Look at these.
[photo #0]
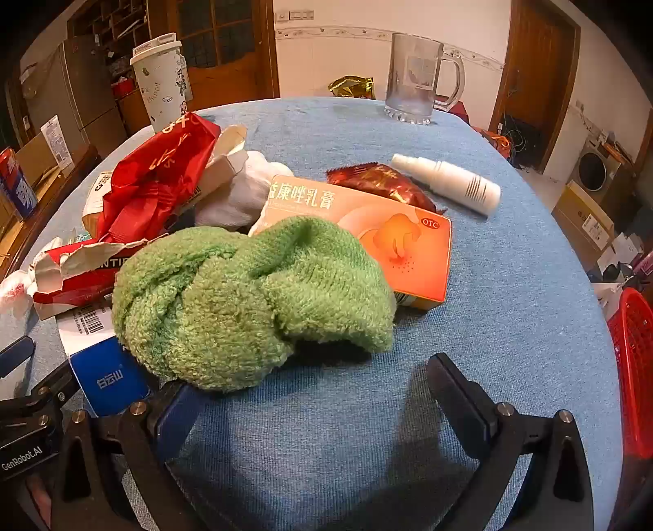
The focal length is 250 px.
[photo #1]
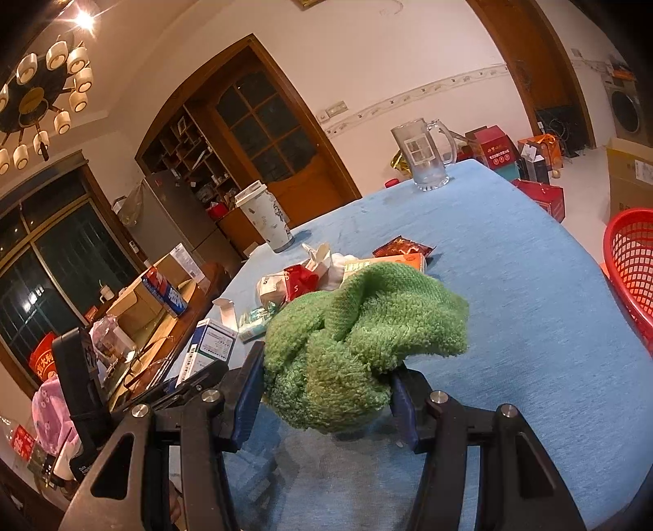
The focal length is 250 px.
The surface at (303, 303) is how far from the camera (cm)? around 11.4 cm
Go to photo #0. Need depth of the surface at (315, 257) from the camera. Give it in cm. around 8.5 cm
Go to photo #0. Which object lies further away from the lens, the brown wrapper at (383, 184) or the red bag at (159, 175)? the brown wrapper
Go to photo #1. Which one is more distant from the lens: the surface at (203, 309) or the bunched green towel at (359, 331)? the surface at (203, 309)
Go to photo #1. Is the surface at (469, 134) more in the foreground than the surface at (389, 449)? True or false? false
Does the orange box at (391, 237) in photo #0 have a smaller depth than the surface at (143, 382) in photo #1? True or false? true
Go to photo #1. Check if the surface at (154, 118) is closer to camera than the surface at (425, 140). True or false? false
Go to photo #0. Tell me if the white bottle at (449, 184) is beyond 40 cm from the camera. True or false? false
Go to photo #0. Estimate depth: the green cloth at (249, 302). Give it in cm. around 7.4 cm
